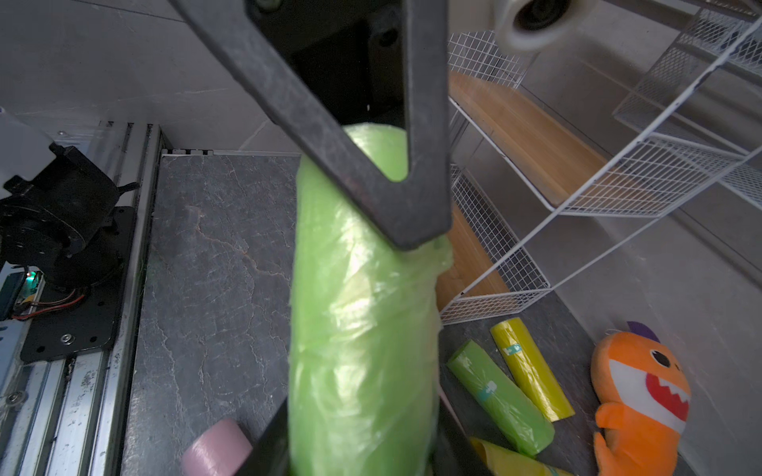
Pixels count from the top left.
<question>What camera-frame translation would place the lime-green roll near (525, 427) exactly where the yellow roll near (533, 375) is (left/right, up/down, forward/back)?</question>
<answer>Right: 4.1 cm, up: 3.5 cm and forward: 5.1 cm.</answer>
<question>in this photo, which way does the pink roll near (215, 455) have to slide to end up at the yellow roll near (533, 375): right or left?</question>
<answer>Right.</answer>
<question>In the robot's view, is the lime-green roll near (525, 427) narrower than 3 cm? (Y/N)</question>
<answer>N.</answer>
